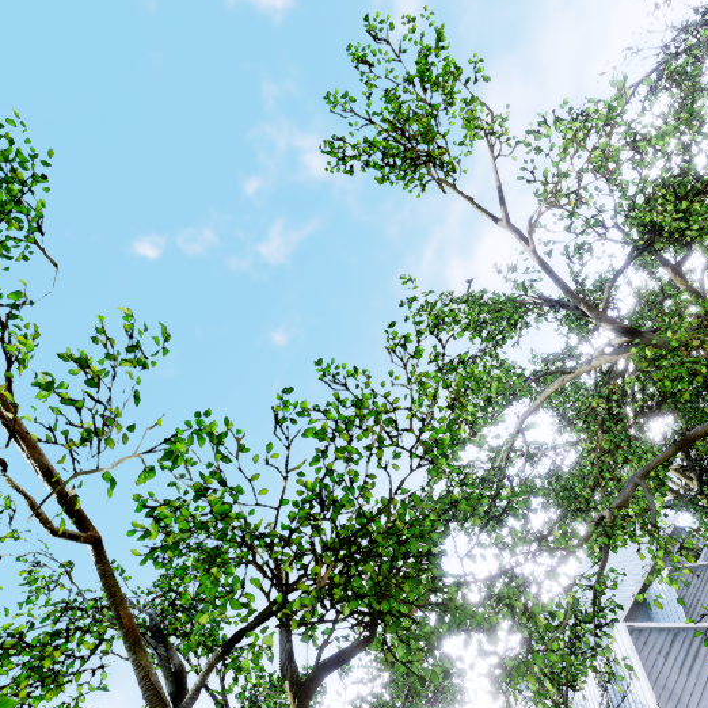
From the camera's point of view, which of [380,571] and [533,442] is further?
[380,571]

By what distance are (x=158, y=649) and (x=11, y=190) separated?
6.80 meters

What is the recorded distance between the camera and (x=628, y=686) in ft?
53.4

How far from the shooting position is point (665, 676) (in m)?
17.1

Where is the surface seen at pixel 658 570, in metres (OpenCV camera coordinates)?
(4.84, 3.46, 7.15)

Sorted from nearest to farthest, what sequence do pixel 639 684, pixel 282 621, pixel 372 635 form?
pixel 282 621 < pixel 372 635 < pixel 639 684

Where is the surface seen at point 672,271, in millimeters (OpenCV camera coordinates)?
(7326, -1892, 10359)

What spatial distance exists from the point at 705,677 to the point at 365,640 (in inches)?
757

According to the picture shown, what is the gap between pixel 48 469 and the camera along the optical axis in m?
5.31

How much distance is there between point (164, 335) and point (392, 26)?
9346 mm

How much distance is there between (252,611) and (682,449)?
9.68 metres

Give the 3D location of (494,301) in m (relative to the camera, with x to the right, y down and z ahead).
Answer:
(3.94, -1.47, 12.47)

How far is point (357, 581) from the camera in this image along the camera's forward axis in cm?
512

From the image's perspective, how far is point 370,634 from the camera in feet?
19.6

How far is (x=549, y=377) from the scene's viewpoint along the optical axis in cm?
1784

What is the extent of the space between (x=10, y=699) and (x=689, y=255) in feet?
44.4

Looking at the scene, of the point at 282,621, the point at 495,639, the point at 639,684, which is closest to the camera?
the point at 495,639

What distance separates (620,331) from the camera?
11.0m

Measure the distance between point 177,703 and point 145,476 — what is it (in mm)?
4366

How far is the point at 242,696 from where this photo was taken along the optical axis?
7558 mm

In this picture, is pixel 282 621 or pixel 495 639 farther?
pixel 282 621

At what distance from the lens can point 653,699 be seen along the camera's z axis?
16.3m

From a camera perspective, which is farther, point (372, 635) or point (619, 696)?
point (619, 696)
